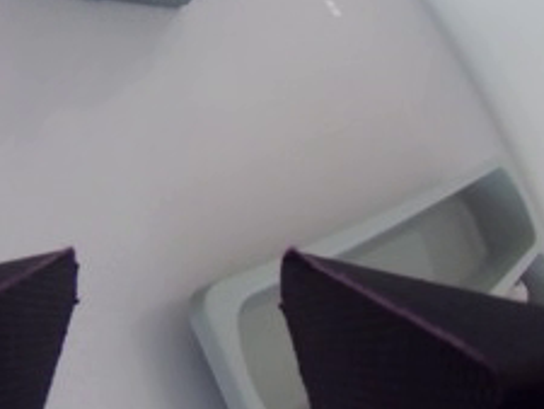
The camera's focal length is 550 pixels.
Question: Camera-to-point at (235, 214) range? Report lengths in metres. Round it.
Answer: 0.30

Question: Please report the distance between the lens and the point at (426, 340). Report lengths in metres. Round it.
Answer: 0.07

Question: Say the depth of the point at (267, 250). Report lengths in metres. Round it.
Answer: 0.31

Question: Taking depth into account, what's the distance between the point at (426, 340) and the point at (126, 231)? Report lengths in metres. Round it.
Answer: 0.20

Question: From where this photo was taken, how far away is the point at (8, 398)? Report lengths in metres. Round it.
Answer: 0.08

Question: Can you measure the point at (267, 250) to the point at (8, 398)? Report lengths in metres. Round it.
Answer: 0.23

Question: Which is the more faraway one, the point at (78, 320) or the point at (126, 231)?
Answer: point at (126, 231)

